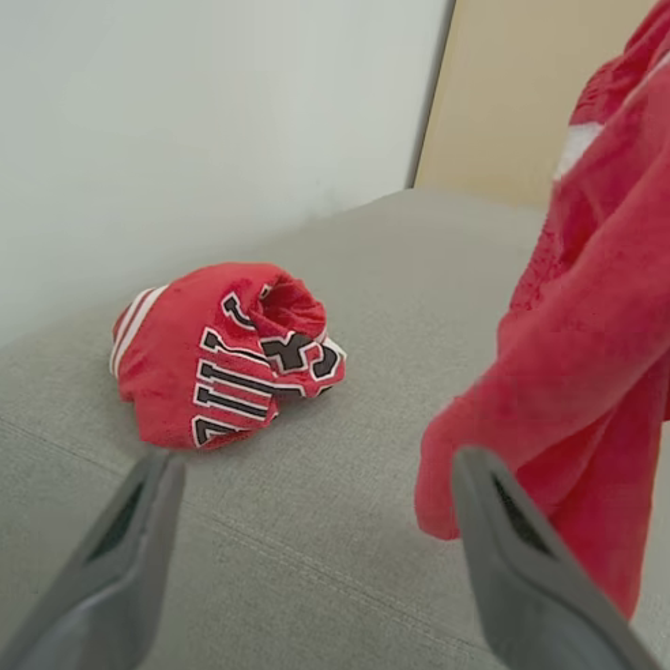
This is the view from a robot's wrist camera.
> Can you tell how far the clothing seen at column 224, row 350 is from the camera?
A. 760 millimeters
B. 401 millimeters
B
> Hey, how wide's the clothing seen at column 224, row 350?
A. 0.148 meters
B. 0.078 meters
A
